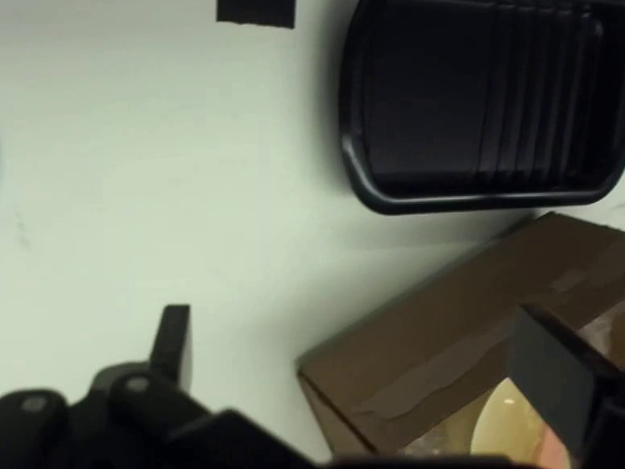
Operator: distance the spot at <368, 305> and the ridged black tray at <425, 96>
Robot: ~0.150 m
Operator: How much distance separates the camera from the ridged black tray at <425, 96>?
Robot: ~0.415 m
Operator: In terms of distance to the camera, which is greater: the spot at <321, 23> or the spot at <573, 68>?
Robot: The spot at <573, 68>
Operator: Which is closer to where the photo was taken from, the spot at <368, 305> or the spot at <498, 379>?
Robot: The spot at <498, 379>
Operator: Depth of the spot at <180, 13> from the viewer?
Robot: ~0.330 m
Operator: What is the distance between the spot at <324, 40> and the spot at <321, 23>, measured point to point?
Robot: ~0.010 m
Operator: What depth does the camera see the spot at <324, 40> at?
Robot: ~0.375 m
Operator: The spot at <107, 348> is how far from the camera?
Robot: ~0.354 m
